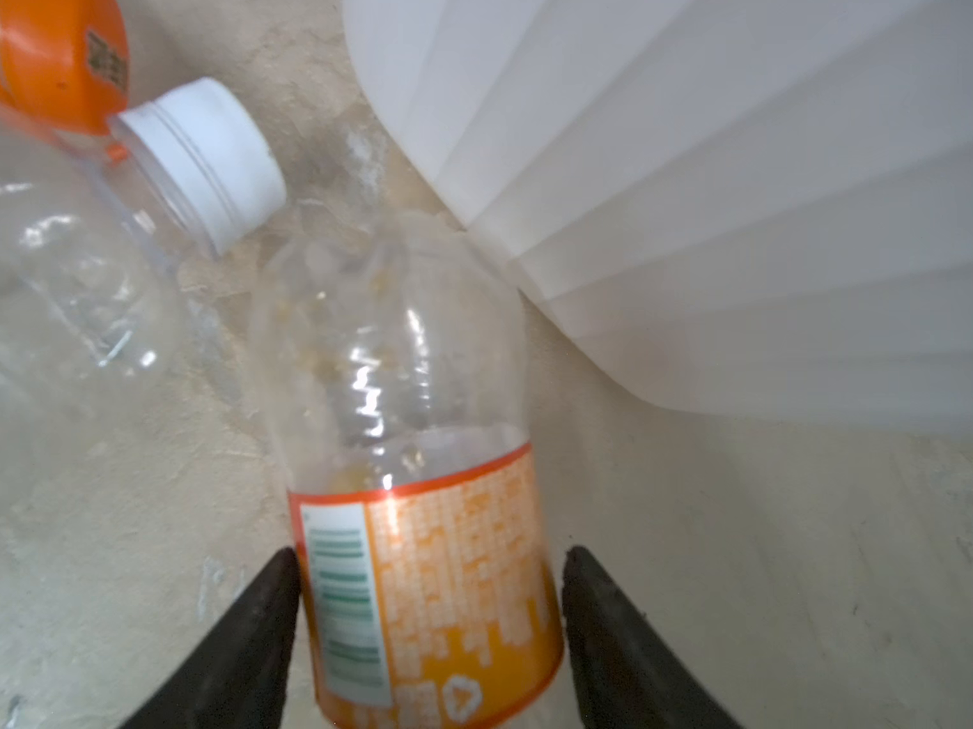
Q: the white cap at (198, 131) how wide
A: 2.0 cm
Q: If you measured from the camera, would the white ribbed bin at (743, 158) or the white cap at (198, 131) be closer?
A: the white ribbed bin
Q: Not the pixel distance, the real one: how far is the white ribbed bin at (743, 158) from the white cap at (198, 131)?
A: 9.9 cm
